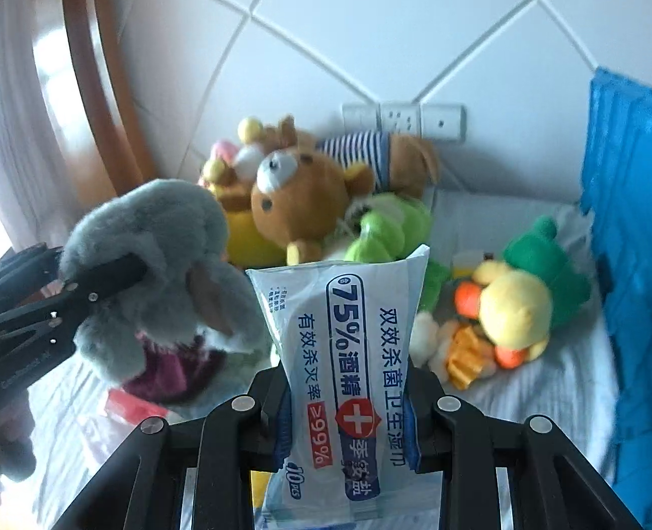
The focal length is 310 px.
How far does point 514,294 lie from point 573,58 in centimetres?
53.1

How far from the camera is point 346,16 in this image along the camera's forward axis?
0.475 meters

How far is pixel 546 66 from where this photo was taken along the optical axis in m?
0.394

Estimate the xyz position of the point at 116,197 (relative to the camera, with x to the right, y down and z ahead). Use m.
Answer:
(-0.688, -0.217, 0.834)

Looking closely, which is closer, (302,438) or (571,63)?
(302,438)

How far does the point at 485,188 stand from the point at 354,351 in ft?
2.167

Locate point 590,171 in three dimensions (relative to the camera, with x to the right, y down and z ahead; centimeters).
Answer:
(39.3, -14.1, 32.4)

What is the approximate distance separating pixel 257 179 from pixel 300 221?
0.068 m

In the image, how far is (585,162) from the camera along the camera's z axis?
13.87 inches

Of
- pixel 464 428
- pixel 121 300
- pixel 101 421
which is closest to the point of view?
pixel 464 428

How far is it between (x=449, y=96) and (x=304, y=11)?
35.1 cm

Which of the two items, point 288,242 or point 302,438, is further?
point 288,242

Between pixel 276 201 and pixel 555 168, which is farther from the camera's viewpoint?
pixel 555 168

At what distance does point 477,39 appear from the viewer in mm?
421

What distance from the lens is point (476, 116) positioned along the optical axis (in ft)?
1.728

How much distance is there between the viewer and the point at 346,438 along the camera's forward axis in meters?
0.088

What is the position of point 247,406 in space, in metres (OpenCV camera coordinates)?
(-0.022, 0.039, 0.078)

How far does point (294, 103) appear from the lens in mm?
644

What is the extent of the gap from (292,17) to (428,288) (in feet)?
1.981

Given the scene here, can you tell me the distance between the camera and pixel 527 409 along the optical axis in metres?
0.250

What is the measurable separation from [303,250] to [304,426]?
25.8cm

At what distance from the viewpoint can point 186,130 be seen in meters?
0.776

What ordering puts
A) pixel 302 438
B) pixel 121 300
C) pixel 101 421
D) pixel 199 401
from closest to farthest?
pixel 302 438 < pixel 121 300 < pixel 101 421 < pixel 199 401
